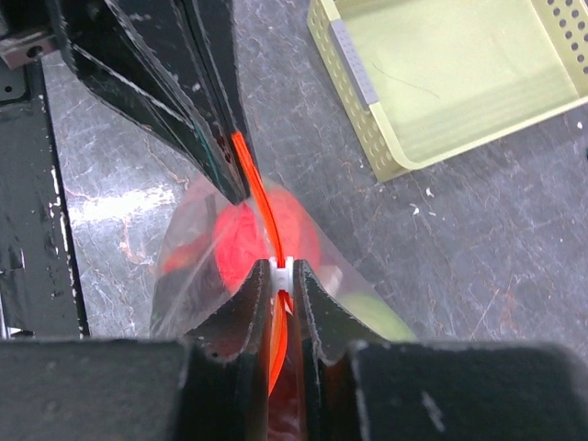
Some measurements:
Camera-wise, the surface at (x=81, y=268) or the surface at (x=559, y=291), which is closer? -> the surface at (x=81, y=268)
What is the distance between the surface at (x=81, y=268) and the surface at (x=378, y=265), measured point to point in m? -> about 0.279 meters
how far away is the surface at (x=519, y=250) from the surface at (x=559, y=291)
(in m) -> about 0.060 meters
